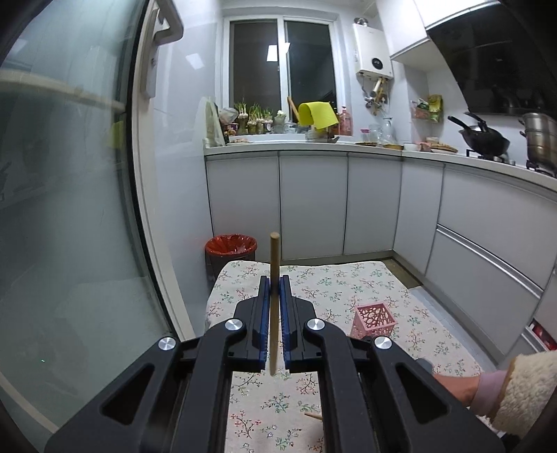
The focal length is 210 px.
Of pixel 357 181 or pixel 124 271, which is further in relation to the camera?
pixel 357 181

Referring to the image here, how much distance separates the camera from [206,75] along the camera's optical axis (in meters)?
0.987

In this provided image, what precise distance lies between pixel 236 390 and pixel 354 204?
114.9 cm

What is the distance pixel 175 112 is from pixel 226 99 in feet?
3.624

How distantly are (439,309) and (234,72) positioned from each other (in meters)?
2.258

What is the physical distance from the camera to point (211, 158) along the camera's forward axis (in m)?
1.064

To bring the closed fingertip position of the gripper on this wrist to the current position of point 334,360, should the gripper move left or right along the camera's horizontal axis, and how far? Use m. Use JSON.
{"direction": "right", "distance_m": 0.019}

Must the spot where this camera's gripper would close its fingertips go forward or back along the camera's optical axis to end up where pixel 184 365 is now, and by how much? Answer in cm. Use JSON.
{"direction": "back", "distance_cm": 7.1}

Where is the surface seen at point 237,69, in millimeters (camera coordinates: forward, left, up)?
(1456, 324, 1396)

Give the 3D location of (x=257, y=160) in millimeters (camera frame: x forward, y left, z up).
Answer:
(1091, 94, 371)

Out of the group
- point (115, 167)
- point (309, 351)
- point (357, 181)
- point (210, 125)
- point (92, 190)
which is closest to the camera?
point (309, 351)

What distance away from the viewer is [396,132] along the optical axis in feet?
4.802

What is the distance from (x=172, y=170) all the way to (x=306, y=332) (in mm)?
714

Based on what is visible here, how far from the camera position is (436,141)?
1.242 metres

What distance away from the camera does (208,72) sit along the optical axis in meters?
1.037

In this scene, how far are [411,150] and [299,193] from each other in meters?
0.951

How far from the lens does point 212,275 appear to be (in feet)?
3.424

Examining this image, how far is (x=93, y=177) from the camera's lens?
159mm

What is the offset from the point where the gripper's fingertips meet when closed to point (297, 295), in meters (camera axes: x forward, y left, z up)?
(0.489, -0.066, -0.158)

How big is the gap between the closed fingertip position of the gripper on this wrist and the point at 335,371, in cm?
8.2

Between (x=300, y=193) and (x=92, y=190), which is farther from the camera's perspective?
(x=300, y=193)

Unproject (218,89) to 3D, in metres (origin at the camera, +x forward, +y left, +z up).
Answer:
(1.470, 0.470, 1.185)

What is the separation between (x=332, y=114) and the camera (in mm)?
1312

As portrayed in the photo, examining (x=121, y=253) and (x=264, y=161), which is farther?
(x=264, y=161)

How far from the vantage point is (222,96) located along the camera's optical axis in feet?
4.918

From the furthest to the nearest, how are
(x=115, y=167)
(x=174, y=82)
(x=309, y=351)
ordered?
(x=174, y=82), (x=115, y=167), (x=309, y=351)

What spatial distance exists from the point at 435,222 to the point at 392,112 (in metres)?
1.136
